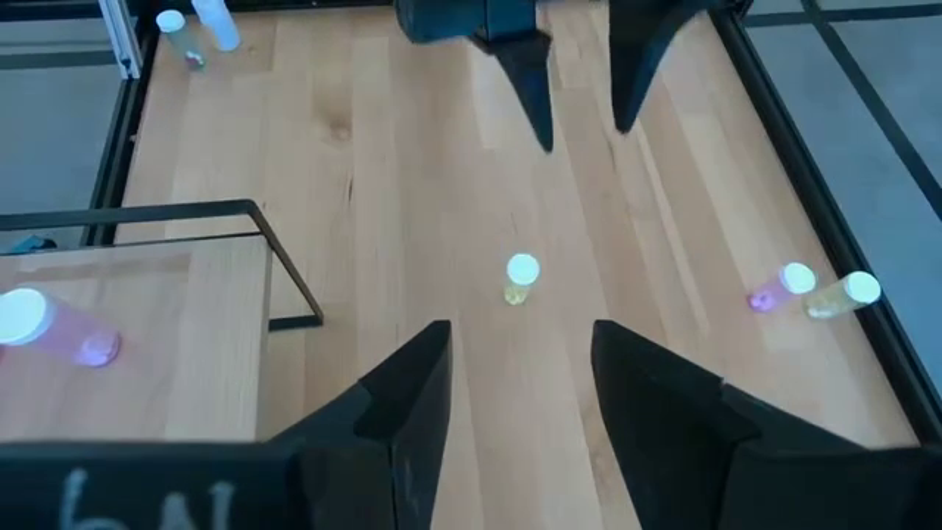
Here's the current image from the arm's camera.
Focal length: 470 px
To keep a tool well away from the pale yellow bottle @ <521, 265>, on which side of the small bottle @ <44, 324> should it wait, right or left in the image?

Left.

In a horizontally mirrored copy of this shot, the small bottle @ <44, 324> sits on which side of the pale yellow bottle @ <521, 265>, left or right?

Right.

